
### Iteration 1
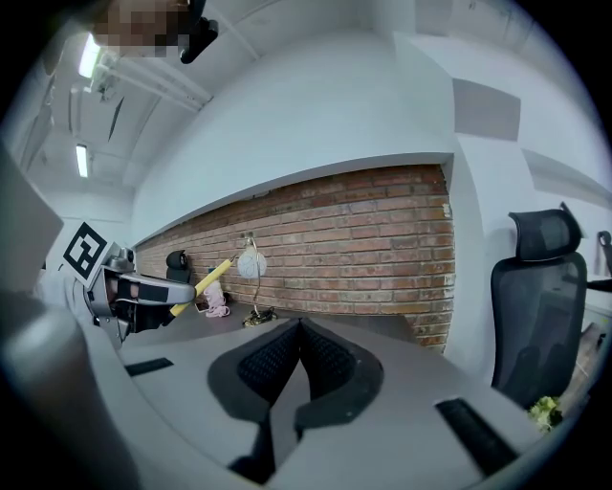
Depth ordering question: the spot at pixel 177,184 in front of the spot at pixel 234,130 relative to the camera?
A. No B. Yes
A.

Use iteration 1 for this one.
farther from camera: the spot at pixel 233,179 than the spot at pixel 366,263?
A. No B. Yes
B.


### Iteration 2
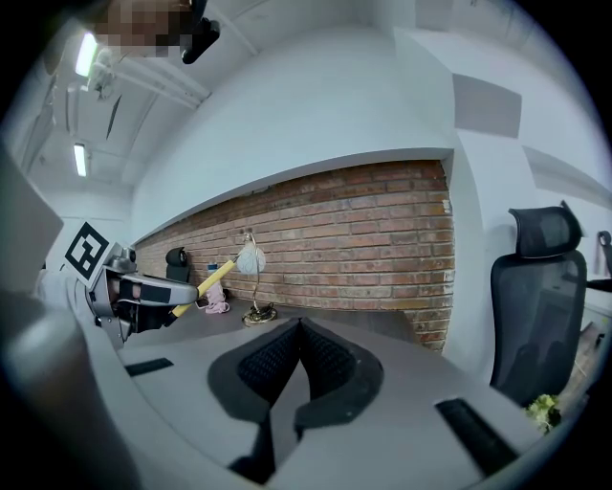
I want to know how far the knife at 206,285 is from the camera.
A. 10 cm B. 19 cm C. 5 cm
B.

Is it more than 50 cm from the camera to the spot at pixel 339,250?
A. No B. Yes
B.

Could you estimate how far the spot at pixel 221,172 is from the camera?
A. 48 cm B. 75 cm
B.

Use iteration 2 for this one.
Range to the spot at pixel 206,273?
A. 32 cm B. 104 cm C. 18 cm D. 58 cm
B.

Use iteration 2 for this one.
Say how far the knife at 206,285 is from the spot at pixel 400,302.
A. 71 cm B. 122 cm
A.

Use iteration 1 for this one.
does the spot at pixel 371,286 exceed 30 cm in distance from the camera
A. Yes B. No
A.

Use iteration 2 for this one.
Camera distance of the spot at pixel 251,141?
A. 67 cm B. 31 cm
A.

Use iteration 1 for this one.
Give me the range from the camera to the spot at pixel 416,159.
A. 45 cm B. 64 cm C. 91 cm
A.

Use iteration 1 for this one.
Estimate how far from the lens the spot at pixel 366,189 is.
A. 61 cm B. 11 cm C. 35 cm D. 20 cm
A.

